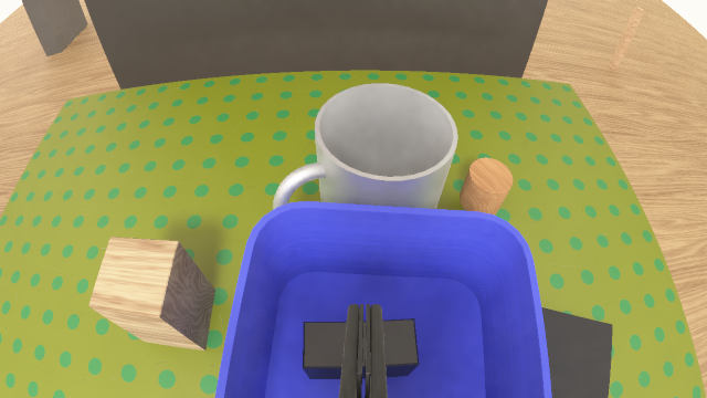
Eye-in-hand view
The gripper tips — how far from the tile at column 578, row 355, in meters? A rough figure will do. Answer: Roughly 0.21 meters.
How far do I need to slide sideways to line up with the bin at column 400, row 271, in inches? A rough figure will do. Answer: It comes to 1 inch right.
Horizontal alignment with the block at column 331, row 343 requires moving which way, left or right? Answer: Left, as far as I can tell.
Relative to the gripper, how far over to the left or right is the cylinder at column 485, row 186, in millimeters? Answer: 97 millimeters right to line up with the cylinder at column 485, row 186.
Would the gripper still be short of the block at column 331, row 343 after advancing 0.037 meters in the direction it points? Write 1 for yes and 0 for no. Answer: 1
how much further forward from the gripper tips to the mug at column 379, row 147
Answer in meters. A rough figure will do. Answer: 0.18 meters ahead.
